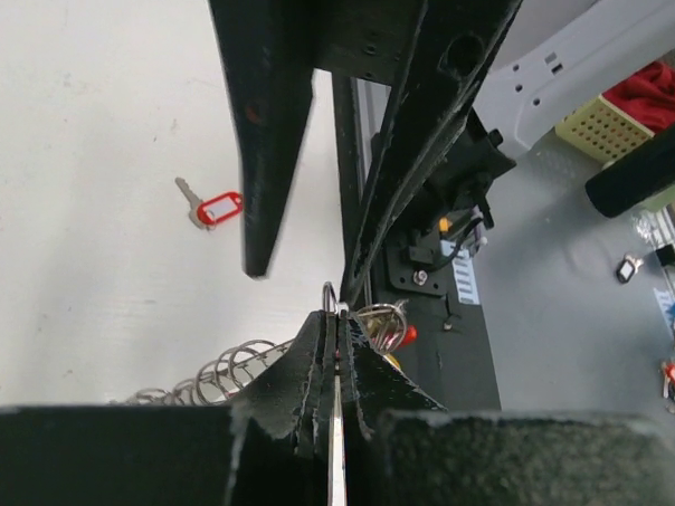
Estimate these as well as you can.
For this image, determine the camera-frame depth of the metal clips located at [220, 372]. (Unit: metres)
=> 0.35m.
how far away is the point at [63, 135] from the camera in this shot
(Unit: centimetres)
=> 40cm.
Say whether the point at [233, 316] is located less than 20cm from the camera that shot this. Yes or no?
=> No.
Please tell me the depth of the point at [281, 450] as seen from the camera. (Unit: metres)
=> 0.04m.
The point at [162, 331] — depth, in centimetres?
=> 36cm.
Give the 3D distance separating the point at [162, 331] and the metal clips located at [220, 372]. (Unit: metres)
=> 0.05m.
